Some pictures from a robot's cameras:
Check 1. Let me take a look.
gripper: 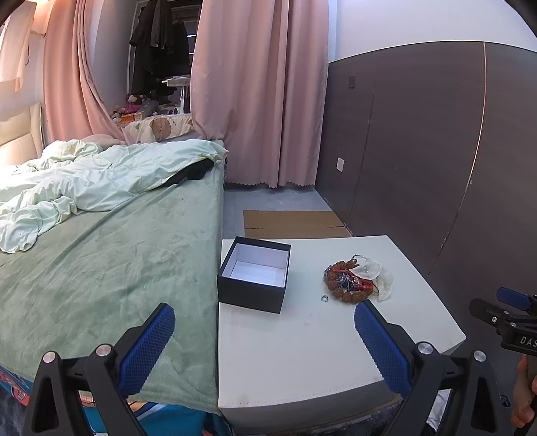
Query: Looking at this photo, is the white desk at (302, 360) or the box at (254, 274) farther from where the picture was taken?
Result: The box.
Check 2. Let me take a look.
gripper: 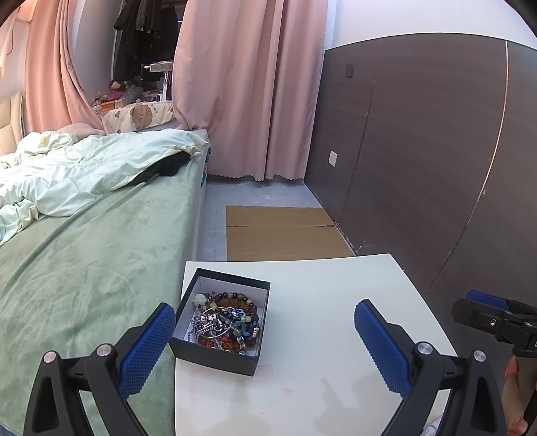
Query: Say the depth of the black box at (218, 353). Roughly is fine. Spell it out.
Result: Twenty-one centimetres.
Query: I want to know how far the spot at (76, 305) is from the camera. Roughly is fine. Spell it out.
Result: Twenty-six centimetres.
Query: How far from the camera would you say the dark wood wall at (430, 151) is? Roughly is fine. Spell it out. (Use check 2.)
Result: Sixty-eight centimetres.
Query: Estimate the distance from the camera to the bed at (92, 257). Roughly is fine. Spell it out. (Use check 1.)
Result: Forty-one centimetres.
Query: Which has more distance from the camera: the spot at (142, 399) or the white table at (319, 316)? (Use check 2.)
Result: The white table at (319, 316).
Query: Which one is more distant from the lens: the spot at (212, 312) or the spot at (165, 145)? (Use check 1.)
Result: The spot at (165, 145).
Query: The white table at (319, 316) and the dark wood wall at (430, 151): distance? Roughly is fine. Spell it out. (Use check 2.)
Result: Seventy-eight centimetres.
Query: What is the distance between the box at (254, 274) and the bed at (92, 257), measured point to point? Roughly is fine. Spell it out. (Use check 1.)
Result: Thirty-nine centimetres.
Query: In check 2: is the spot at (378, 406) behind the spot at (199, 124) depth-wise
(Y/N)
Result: N.
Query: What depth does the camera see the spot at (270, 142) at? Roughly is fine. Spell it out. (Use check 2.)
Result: One hundred sixty-seven centimetres.
